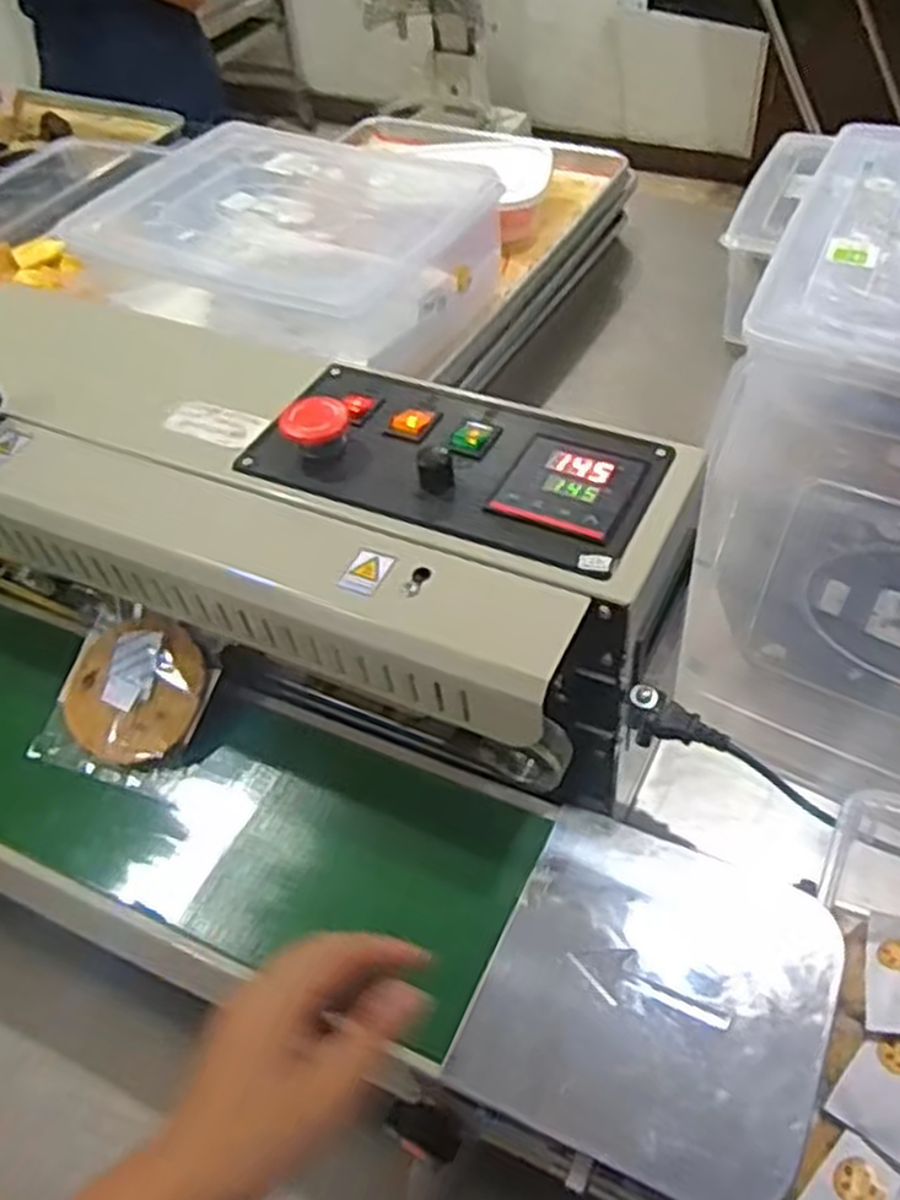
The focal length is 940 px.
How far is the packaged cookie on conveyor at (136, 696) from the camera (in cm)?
56.5
